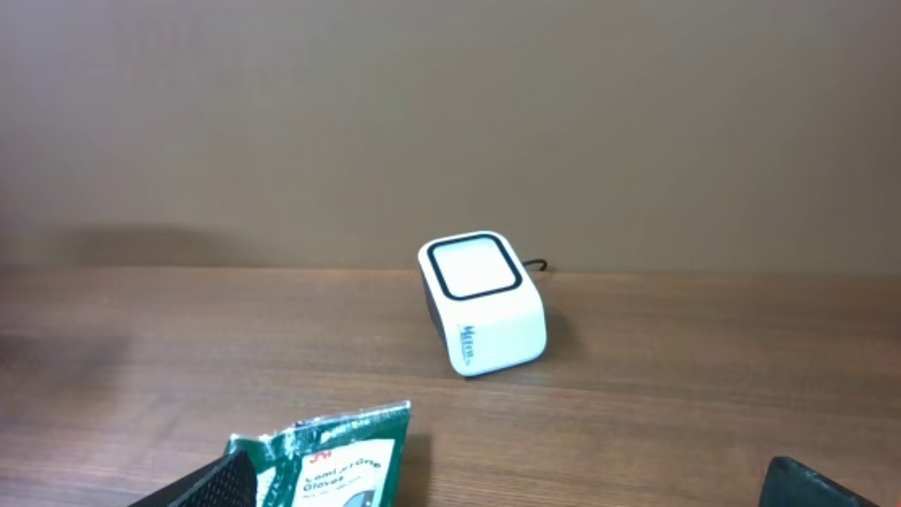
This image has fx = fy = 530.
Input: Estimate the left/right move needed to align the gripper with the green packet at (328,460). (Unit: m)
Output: 0.117 m to the left
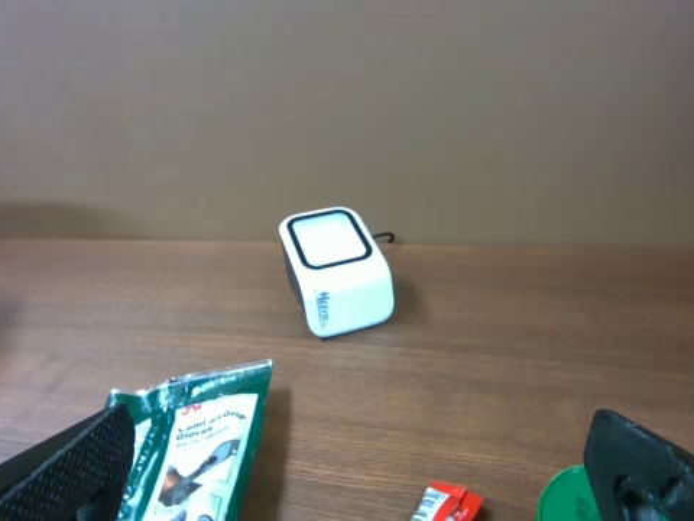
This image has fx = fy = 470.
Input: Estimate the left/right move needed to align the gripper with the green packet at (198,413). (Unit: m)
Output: 0.117 m to the left
